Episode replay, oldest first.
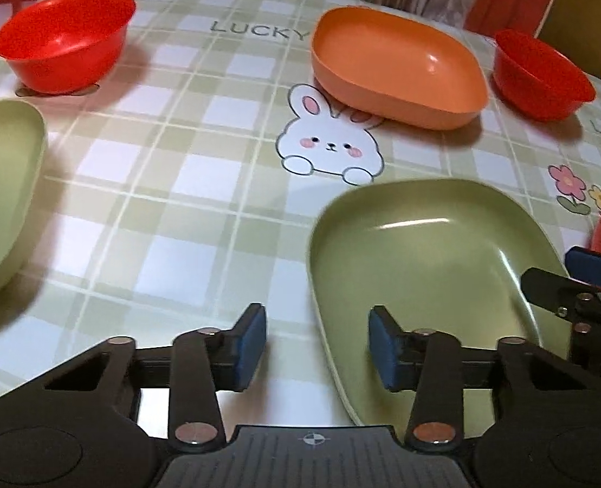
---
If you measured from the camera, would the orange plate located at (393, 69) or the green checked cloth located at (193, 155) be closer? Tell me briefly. That's the green checked cloth.
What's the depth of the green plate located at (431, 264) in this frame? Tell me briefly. The depth is 199 millimetres.
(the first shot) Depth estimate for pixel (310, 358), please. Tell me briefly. About 171 millimetres from the camera.
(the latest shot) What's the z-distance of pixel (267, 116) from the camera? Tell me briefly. Somewhere near 256 millimetres.
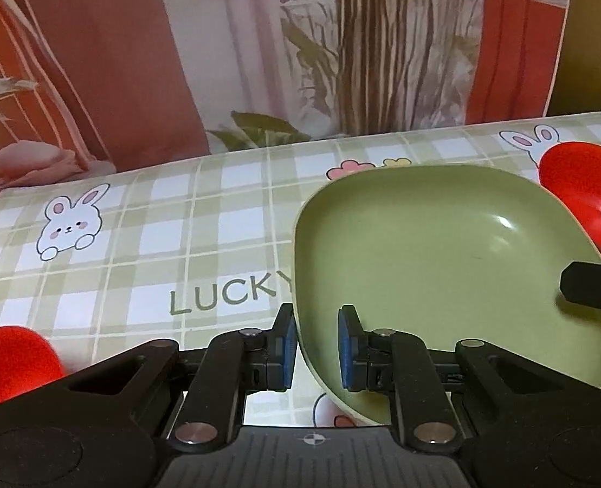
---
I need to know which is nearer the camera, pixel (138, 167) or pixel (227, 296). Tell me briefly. It's pixel (227, 296).
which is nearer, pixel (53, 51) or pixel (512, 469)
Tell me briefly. Looks like pixel (512, 469).
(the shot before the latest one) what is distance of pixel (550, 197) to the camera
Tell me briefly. Around 258 millimetres.
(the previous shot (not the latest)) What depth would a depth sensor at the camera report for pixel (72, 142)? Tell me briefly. I'd say 220 millimetres.
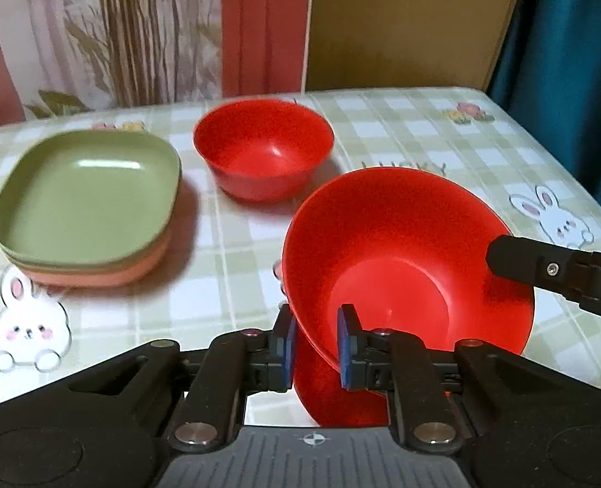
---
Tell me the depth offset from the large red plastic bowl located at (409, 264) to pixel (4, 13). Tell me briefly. Depth difference is 86 millimetres.
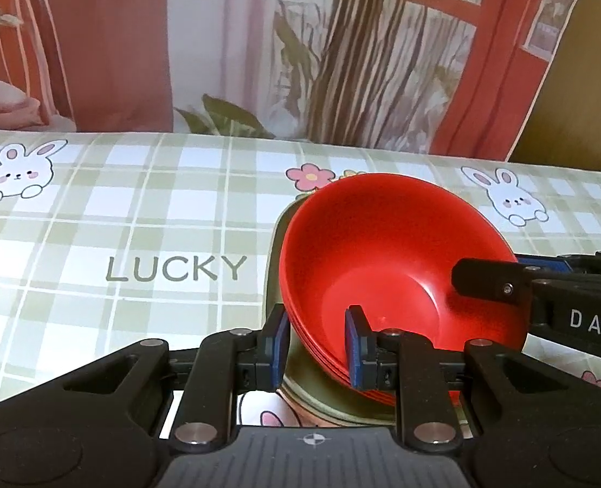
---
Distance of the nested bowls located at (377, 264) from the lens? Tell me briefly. Estimated at 214 millimetres.
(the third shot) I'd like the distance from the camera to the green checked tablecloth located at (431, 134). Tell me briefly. That's 433 millimetres.
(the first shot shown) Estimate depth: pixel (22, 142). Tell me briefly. 199 millimetres.
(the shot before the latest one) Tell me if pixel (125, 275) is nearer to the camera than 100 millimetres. Nope.
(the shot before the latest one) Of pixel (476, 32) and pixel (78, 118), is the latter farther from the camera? Nope.
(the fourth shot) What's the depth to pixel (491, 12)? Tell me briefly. Maybe 290 millimetres.
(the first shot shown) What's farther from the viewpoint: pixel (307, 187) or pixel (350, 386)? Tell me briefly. It's pixel (307, 187).
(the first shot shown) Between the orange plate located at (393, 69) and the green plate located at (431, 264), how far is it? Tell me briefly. I'd say 191 millimetres.
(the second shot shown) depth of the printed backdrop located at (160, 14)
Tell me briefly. Approximately 274 millimetres.
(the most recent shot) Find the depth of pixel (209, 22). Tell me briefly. Maybe 299 millimetres.
